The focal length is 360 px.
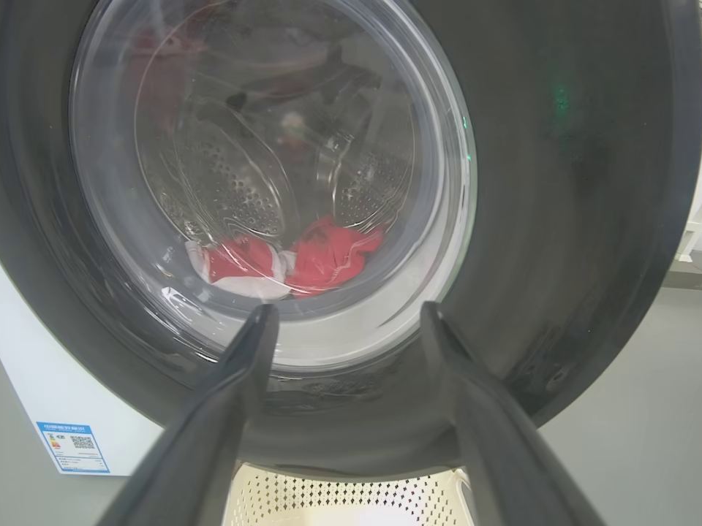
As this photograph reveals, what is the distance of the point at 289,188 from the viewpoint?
0.394 m

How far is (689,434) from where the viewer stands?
0.717 meters

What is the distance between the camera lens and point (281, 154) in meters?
0.372

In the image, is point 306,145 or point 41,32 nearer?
point 41,32

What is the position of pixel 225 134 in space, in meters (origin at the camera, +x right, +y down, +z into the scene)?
(-0.125, -0.128, 0.360)

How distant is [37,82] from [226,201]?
0.183 meters

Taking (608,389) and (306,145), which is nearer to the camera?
(306,145)

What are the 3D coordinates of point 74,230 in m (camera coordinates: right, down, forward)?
(-0.243, -0.029, 0.307)

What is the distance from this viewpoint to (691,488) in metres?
0.601

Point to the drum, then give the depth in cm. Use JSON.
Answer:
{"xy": [232, 198], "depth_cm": 39.6}

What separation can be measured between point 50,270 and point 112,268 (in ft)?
0.156

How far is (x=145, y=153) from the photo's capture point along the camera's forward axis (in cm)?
34.3

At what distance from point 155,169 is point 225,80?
4.49 inches

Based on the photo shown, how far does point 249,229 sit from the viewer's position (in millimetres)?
415

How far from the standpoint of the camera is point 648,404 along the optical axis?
0.788 metres

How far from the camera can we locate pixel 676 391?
0.840 metres

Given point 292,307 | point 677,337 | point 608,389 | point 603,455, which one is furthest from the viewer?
point 677,337

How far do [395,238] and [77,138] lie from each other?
0.970 feet
